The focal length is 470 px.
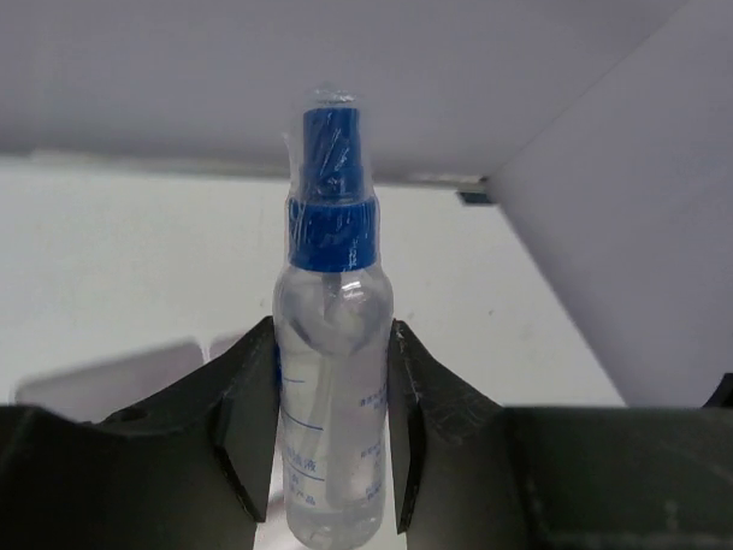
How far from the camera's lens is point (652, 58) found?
0.769 meters

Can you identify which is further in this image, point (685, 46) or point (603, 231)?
point (603, 231)

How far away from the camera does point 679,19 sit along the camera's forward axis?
73.9 centimetres

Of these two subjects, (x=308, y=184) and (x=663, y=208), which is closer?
(x=308, y=184)

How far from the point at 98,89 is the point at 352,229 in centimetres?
42.8

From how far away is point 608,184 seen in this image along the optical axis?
2.769 ft

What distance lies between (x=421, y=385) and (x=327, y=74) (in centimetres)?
51.3

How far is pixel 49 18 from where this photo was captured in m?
0.353

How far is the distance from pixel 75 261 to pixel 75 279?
0.019m

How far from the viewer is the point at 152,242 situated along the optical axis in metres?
0.457

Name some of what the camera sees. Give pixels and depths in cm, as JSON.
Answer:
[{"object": "blue cap", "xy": [334, 234], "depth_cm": 11.3}]

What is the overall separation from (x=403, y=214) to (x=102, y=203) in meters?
0.418

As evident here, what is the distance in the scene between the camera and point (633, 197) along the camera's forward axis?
81.7cm

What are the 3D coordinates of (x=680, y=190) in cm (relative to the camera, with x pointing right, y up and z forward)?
(50.6, 13.6, 76.9)

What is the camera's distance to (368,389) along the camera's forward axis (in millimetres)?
129

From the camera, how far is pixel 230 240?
1.678 ft

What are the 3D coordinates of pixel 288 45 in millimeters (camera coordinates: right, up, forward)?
(-79, 233, 474)

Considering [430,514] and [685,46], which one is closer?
[430,514]
